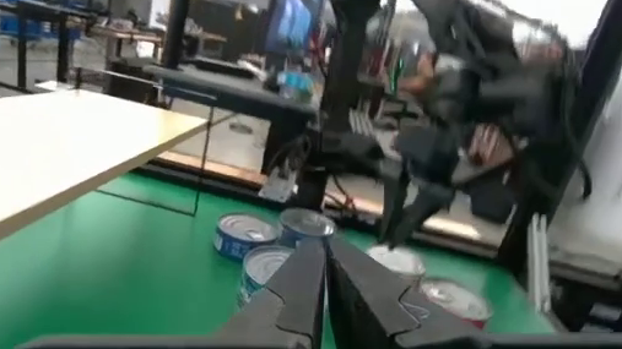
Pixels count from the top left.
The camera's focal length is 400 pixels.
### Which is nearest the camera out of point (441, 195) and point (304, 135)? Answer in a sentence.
Comparing point (441, 195) and point (304, 135), the smaller distance from the camera belongs to point (441, 195).

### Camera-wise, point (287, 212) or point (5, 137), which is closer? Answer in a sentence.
Checking point (287, 212) against point (5, 137), the one with less depth is point (5, 137).

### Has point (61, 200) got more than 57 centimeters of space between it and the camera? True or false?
False.

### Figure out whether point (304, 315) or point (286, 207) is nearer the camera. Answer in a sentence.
Out of point (286, 207) and point (304, 315), closest to the camera is point (304, 315).

